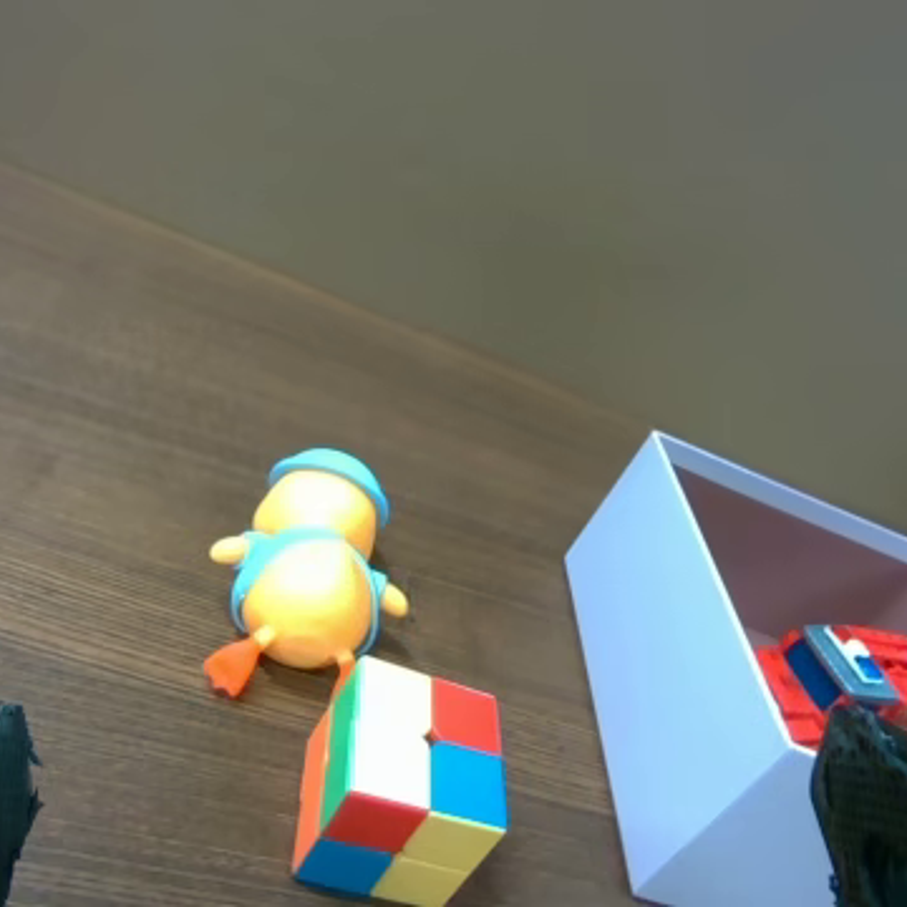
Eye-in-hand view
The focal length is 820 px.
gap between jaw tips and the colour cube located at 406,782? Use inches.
6 inches away.

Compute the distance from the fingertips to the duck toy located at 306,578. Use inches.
8 inches away.

